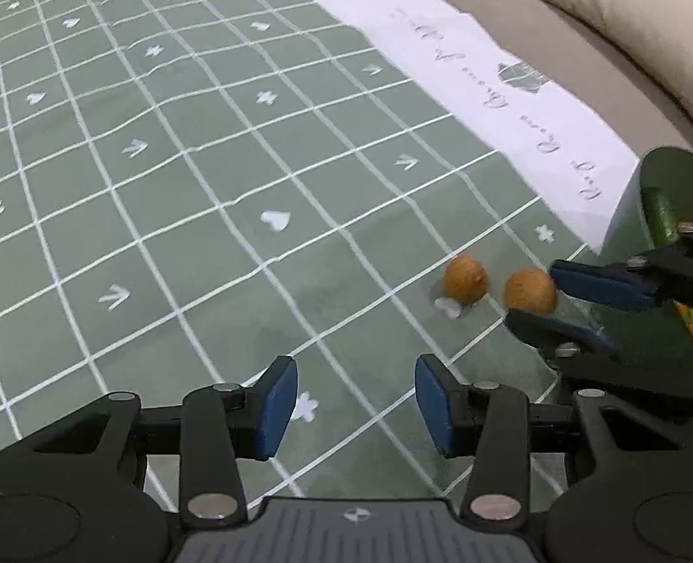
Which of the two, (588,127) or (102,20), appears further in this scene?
(588,127)

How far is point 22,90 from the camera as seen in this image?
0.279 meters

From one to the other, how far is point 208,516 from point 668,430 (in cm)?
8.2

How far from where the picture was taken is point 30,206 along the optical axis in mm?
234

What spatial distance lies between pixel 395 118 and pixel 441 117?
0.128 feet

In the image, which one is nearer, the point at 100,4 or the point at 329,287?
the point at 329,287

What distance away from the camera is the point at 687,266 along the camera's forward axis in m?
0.145

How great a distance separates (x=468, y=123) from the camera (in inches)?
13.64

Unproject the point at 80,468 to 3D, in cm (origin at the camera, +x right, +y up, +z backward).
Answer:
(-4.3, -3.1, -6.5)

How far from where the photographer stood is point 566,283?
0.197 m

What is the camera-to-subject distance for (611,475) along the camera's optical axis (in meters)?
0.063

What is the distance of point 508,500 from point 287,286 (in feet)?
0.621

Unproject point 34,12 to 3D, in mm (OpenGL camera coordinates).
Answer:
(-301, 249, -333)

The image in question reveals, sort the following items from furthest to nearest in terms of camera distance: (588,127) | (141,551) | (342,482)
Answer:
1. (588,127)
2. (342,482)
3. (141,551)

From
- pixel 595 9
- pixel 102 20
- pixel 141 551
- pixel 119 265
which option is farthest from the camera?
pixel 595 9

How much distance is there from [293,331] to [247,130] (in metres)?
0.142

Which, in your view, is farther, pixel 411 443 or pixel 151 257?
pixel 151 257

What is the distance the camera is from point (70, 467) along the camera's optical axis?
6.4cm

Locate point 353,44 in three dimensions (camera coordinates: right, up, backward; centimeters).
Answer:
(0.5, 20.1, -37.5)

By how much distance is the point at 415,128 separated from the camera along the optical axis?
33.1 centimetres

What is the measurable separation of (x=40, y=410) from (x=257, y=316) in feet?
0.384

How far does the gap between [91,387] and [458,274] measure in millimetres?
189

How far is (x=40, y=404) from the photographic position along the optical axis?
18.5cm
